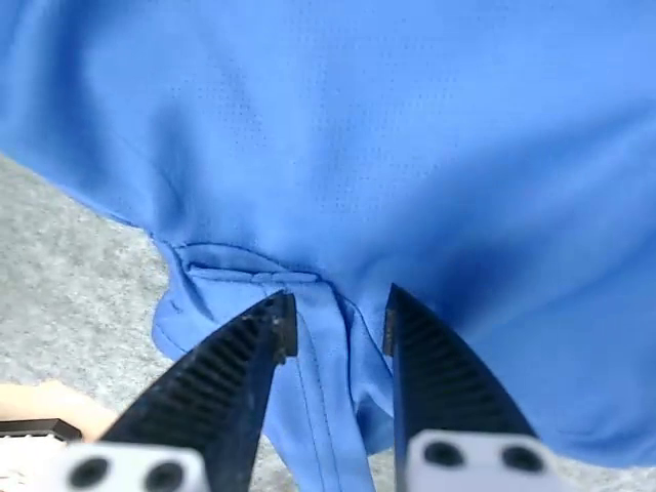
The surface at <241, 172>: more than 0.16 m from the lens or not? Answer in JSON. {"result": false}
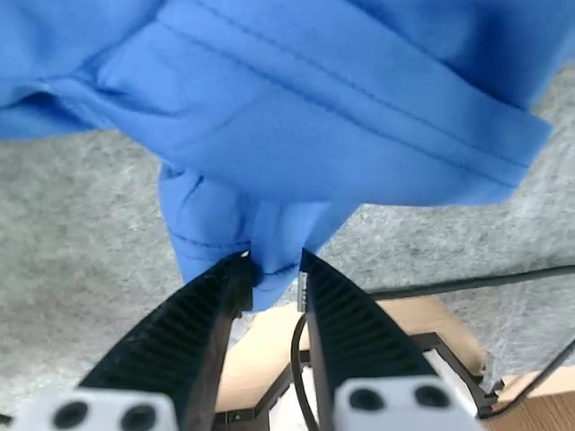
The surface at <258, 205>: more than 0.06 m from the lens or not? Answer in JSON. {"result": true}
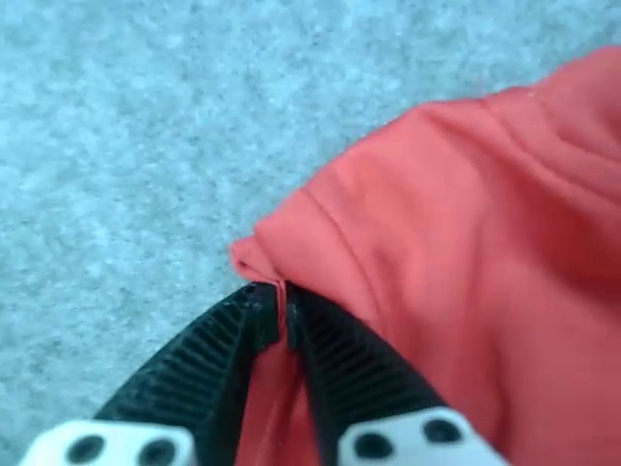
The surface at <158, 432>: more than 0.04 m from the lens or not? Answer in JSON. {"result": true}
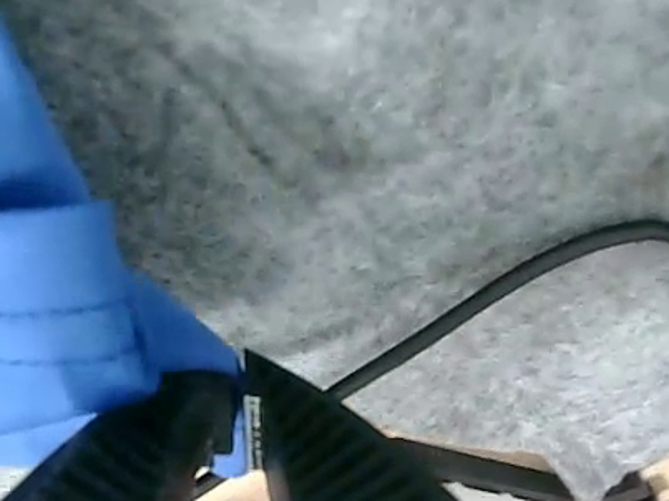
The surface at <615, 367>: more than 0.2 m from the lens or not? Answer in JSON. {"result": false}
